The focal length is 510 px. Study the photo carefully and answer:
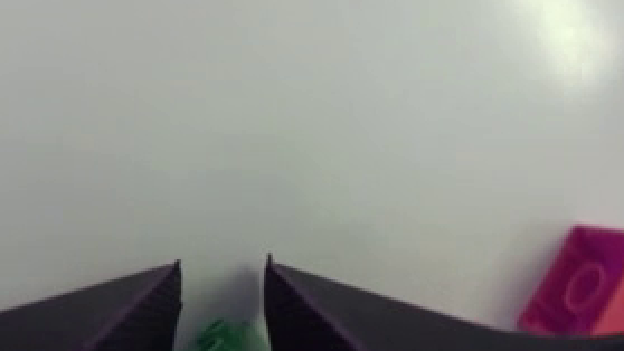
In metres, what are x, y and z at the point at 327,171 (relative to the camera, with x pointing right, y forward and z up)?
(0.004, 0.121, 0.001)

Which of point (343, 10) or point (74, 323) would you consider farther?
point (343, 10)

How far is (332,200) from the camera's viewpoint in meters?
0.12

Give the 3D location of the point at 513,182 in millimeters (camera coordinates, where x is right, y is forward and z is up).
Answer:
(53, 126, -2)

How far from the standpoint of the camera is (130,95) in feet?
0.38

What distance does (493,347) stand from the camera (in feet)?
0.19

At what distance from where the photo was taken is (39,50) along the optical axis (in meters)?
0.11

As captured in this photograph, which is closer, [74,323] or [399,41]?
[74,323]

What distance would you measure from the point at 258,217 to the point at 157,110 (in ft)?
0.12

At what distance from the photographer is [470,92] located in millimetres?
125

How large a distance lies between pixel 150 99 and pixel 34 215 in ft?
0.14

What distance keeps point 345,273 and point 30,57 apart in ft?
0.32

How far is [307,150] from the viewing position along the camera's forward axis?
121mm

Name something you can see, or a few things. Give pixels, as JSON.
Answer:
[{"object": "small red brick", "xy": [600, 280]}]

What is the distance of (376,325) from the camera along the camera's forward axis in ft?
0.22

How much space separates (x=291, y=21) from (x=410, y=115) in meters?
0.04

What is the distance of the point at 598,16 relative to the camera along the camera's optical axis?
12.9 cm
